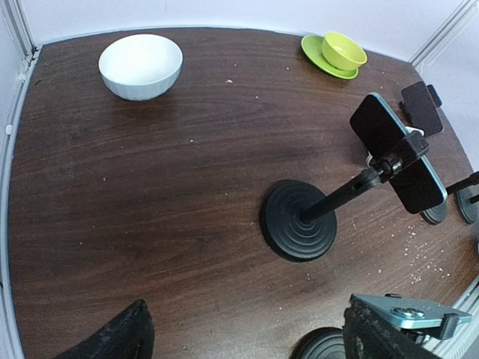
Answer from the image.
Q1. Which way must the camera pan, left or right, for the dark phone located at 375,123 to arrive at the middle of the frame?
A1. Right.

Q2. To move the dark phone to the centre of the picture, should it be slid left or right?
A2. Left.

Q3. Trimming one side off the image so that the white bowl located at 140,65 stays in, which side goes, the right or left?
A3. Right.

